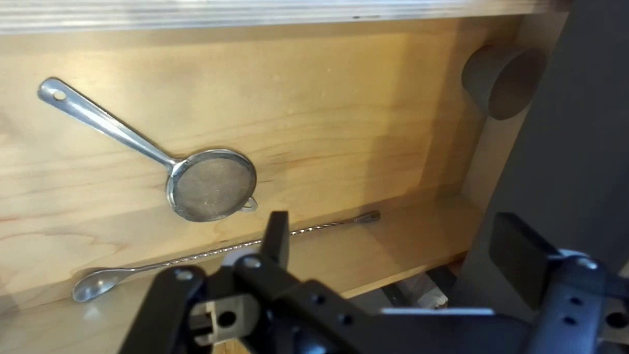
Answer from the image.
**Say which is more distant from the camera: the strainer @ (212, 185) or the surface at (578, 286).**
strainer @ (212, 185)

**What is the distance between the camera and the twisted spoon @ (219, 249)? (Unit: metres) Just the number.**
0.375

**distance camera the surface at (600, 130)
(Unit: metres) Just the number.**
0.224

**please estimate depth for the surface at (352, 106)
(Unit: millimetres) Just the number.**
348

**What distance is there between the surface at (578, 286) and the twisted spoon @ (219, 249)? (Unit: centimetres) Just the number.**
32.6

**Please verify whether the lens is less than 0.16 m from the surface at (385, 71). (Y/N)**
N.

